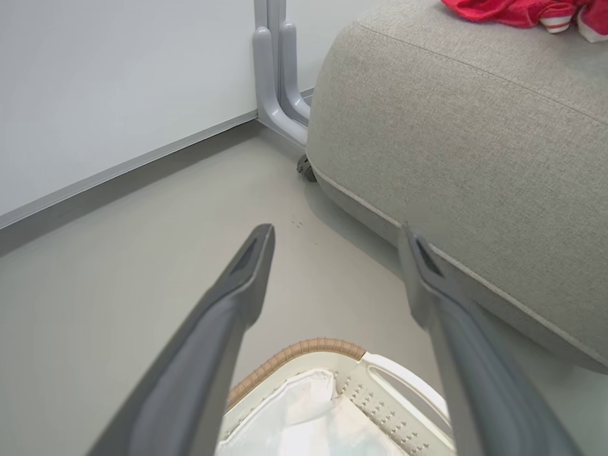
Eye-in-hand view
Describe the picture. An open gripper is above a white basket with a brown rim on a grey floor, beside a grey upholstered seat with red and white fabric on top and white panels on grey legs.
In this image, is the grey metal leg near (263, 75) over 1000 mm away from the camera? no
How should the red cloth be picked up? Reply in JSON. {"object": "red cloth", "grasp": "pinch a loose fold from above", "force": "gentle but firm", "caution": "lift slowly so it doesn't snag or slip"}
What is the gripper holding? The gripper isn't holding anything; its jaws are open and empty.
